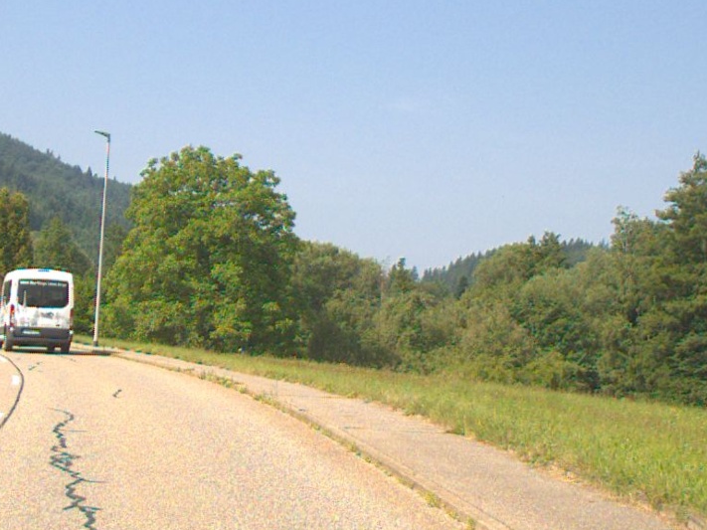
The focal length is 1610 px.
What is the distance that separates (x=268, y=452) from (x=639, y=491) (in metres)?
4.47

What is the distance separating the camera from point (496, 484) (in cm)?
1274

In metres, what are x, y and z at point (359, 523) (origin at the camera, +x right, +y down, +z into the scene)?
(0.04, 1.66, 10.88)

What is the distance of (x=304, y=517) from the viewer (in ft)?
36.4

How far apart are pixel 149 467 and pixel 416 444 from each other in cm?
320

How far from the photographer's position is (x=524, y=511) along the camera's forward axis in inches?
440

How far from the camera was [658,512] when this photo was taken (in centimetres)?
1177

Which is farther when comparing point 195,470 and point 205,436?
point 205,436

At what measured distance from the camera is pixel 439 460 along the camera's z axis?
47.2ft

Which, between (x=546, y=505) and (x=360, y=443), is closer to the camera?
(x=546, y=505)

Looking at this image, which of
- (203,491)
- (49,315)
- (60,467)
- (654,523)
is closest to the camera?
(654,523)

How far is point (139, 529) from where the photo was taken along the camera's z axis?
33.7 feet

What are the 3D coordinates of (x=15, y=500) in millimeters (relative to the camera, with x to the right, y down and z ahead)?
(-2461, 1643, 11527)

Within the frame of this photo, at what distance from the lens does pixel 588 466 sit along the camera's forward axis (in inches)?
542

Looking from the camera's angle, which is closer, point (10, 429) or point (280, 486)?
point (280, 486)

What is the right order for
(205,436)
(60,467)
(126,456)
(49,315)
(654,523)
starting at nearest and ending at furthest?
(654,523), (60,467), (126,456), (205,436), (49,315)

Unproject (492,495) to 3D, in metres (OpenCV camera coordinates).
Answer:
(1.00, 1.61, 11.91)

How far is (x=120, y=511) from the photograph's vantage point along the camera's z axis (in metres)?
11.2

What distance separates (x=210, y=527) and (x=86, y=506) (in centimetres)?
127

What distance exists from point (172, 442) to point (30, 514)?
5.76 metres

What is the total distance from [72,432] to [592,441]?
5.83 meters

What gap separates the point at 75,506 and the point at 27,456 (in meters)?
3.70

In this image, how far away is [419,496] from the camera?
12439mm
